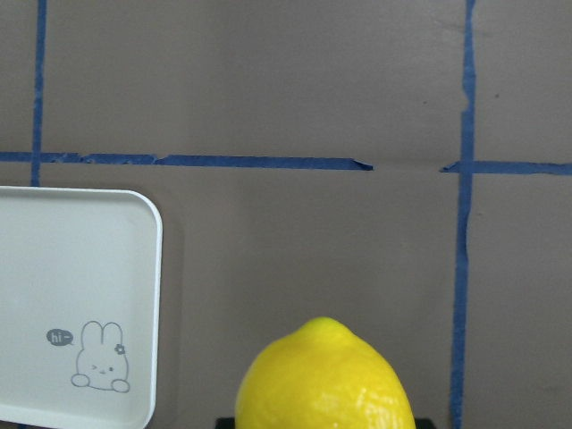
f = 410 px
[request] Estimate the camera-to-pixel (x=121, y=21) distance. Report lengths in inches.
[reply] 15.3 inches.
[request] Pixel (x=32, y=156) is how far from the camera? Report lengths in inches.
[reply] 15.9 inches.
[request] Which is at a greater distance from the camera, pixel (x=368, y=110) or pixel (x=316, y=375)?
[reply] Pixel (x=368, y=110).
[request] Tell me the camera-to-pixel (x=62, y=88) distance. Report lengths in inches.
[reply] 15.7 inches.
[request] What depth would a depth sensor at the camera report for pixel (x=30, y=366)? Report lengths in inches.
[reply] 15.6 inches.
